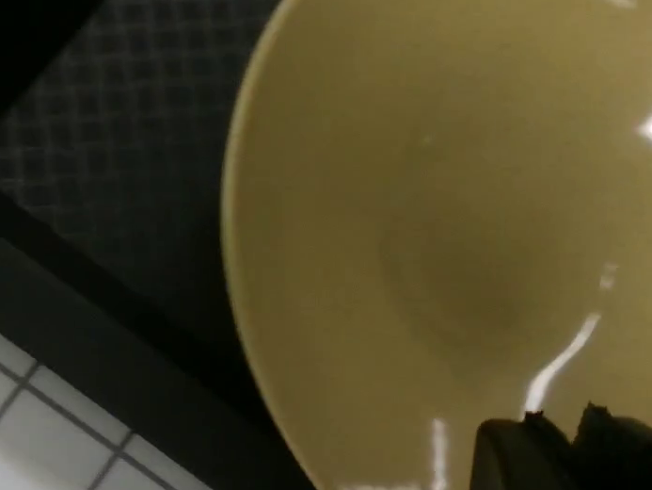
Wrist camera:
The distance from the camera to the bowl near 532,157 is 29.2 cm.
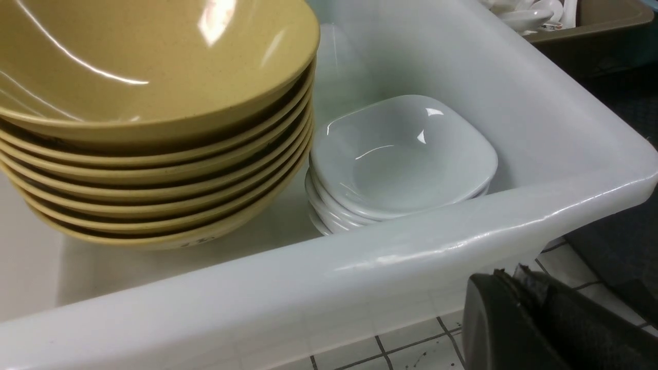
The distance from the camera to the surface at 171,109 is 33.4 cm.
